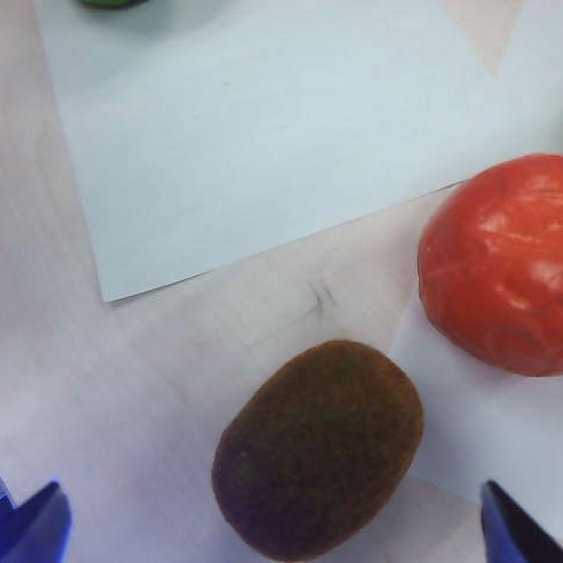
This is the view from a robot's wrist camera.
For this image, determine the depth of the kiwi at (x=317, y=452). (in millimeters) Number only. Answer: 148
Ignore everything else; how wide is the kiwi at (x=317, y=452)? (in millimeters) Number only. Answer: 68
